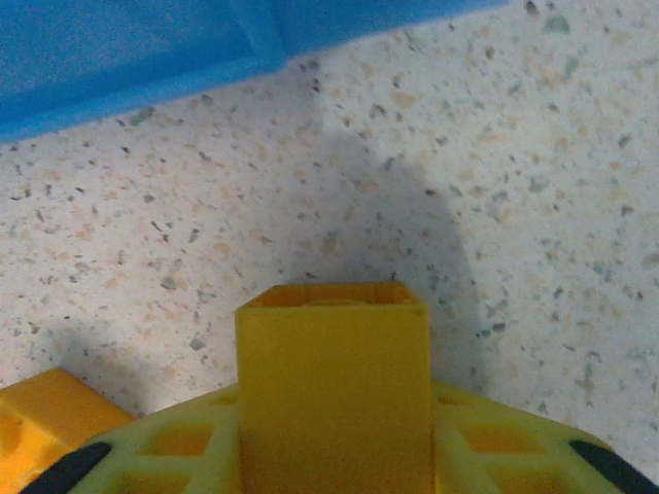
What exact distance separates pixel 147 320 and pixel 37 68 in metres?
0.063

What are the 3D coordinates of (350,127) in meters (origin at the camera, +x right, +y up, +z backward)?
(0.005, 0.030, -0.096)

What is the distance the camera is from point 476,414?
0.072 metres

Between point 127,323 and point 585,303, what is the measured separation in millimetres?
113

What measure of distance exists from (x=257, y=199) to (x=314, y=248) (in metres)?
0.019

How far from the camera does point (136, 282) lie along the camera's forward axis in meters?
0.106

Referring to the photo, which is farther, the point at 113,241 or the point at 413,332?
the point at 113,241

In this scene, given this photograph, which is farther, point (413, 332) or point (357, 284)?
point (357, 284)

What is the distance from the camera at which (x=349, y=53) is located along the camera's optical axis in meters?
0.096

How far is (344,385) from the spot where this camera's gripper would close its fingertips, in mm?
29

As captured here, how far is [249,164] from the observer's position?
0.100 m

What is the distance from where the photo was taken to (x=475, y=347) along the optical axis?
0.094 metres

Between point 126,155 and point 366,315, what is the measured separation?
0.079 meters

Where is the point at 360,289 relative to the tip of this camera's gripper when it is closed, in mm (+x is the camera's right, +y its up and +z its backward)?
(6, 26, -1)

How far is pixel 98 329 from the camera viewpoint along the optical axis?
0.355 feet

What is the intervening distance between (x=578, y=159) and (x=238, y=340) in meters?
0.082

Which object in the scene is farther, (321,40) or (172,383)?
(172,383)

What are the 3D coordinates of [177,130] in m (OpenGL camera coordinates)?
(-0.039, 0.031, -0.103)

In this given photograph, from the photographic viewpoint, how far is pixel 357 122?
9.6 cm

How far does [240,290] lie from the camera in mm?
102

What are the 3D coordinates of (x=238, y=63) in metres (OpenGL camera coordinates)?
(-0.017, 0.034, -0.073)

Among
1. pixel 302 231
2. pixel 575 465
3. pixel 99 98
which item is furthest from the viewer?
pixel 302 231

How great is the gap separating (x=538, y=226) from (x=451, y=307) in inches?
1.05

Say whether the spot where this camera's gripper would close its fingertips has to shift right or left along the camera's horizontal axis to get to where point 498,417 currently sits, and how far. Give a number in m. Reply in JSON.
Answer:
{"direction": "right", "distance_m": 0.028}

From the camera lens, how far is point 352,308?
6.7cm

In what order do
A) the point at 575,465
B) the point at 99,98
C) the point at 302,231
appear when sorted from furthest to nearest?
1. the point at 302,231
2. the point at 99,98
3. the point at 575,465

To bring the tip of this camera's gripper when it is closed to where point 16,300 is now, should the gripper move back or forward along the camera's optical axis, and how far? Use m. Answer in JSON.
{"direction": "forward", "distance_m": 0.019}
